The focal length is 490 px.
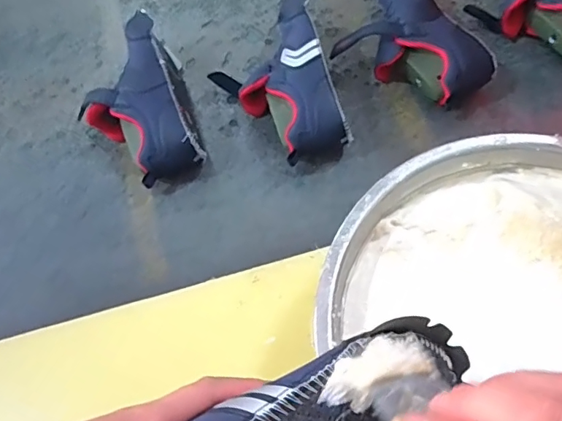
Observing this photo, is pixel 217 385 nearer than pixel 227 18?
Yes

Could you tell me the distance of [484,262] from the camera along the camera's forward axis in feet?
1.338

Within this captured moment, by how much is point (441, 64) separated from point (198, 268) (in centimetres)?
38.0

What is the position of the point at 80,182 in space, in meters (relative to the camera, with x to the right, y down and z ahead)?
(-0.252, -0.035, 0.627)

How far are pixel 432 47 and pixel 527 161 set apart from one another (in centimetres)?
23.3

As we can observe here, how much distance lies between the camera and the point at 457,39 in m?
0.596

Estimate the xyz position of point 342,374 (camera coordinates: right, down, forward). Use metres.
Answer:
(0.032, 0.085, 0.247)

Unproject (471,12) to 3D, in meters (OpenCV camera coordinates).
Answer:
(0.262, -0.272, 0.675)

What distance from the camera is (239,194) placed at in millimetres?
589

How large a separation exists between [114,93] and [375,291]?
402mm

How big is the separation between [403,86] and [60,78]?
0.479 meters

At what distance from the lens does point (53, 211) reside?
606mm

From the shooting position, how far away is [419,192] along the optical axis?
434mm

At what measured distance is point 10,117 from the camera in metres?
0.685

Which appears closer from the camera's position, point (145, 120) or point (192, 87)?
point (145, 120)

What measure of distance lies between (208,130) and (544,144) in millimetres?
398

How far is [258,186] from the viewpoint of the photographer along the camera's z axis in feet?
1.939

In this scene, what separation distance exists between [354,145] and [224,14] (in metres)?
0.310

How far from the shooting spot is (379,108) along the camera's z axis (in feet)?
2.086

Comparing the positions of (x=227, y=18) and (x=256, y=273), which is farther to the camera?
(x=227, y=18)

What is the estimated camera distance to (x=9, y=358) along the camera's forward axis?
0.472 m

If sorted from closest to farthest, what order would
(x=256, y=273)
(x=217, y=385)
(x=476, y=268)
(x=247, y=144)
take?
1. (x=217, y=385)
2. (x=476, y=268)
3. (x=256, y=273)
4. (x=247, y=144)

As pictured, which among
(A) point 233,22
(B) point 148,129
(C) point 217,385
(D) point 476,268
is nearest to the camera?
(C) point 217,385
